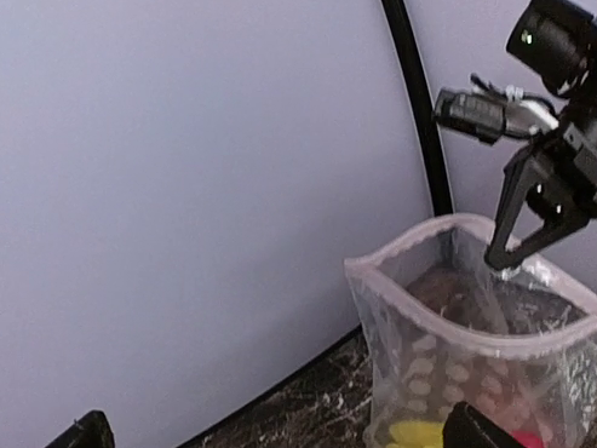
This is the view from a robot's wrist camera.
Camera distance of the spot at pixel 464,67, in cm?
66
Determine whether the spot at pixel 543,63 is positioned at a distance of less than 60 cm from the camera. Return a boolean.
True
Give me the direct distance from the spot at pixel 220,286 to the spot at pixel 543,63. (in cm)
50
Estimate the distance between the camera and the spot at pixel 212,120. (in cm)
56
Is the spot at pixel 431,150 in front of the spot at pixel 220,286, as seen from the camera? Return a boolean.
False
What's the length of the vector from the spot at pixel 431,150 to the spot at pixel 304,291, in cm?
37
I'd like to know which is nearer the camera: the spot at pixel 227,76 or the spot at pixel 304,291.
spot at pixel 227,76
What's the as-the-crow-flies distance from the spot at pixel 464,67 to the spot at pixel 212,120, in cm?
45
